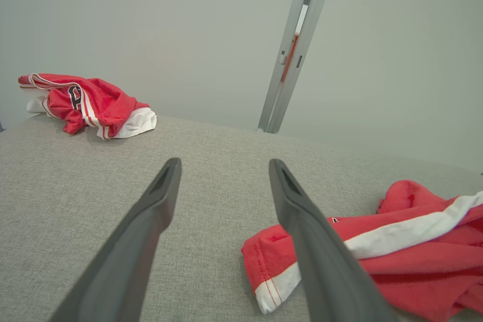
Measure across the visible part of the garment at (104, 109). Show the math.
Physical span ≈ 20.3 cm
Endpoints: (36, 98), (156, 118)
Apparent span = √((156 - 36)² + (118 - 98)²) = 122 px
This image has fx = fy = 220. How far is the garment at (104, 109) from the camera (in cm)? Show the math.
Distance = focal length × physical span / apparent span = 220 × 20.3 / 122 = 36.6 cm
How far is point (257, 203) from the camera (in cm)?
26.6
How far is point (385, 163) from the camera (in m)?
0.429
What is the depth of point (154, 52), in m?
0.661
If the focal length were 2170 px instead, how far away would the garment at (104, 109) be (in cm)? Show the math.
Distance = focal length × physical span / apparent span = 2170 × 20.3 / 122 = 361.1 cm
